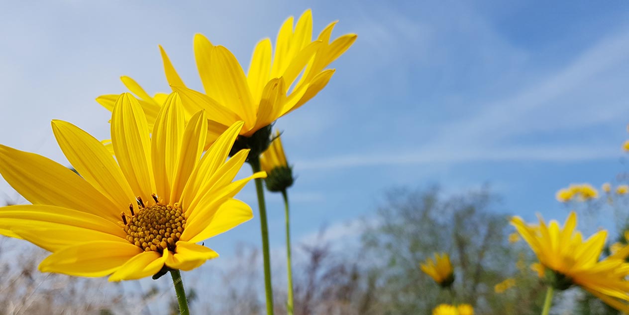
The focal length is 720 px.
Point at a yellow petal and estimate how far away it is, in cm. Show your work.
Position in the image: (167, 145)
Endpoints: (161, 198), (173, 92)
Apparent span = √((173 − 161)² + (198 − 92)²) = 107 px
Physical span ≈ 3.1 cm
Depth = focal length × physical span / apparent span = 720 × 3.1 / 107 = 20.9 cm
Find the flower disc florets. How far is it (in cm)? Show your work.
Position in the image: (155, 227)
Endpoints: (126, 234), (185, 221)
Apparent span = √((185 − 126)² + (234 − 221)²) = 60 px
Physical span ≈ 1.7 cm
Depth = focal length × physical span / apparent span = 720 × 1.7 / 60 = 20.4 cm
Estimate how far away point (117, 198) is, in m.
0.21
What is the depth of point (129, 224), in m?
0.20
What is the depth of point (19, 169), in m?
0.20
